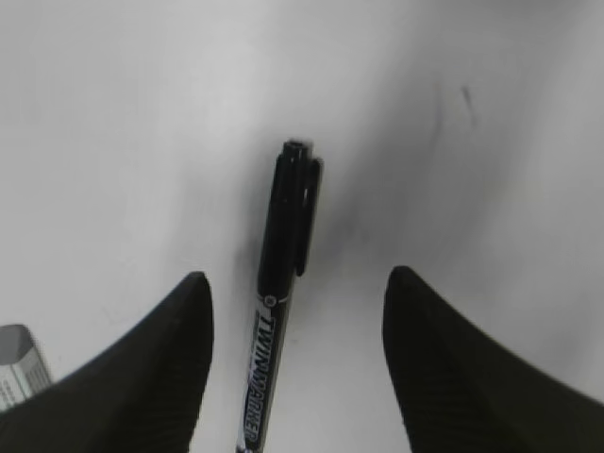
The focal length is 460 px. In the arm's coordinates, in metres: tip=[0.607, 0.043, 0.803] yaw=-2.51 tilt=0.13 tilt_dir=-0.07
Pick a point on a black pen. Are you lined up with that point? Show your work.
Black pen: pixel (296, 181)
Going straight down, the gripper lands at: (307, 258)
Gap right in the picture ≈ -0.003 m
Gap up in the picture ≈ 0.027 m
Picture right, in the arm's axes = (cos(yaw), sin(yaw)) = (cos(-2.51), sin(-2.51)) = (-0.807, -0.590)
Picture up, in the arm's axes = (-sin(yaw), cos(yaw)) = (0.590, -0.807)
Move = gap right · picture right + gap up · picture up = -0.003 · (-0.807, -0.590) + 0.027 · (0.590, -0.807) = (0.018, -0.020) m
Target = tip + move = (0.607, 0.043) + (0.018, -0.020) = (0.625, 0.023) m
Length of the move = √(0.018² + (-0.020)²) = 0.027 m
Lined up (within 0.02 m)? 0.027 ≥ 0.02, so no
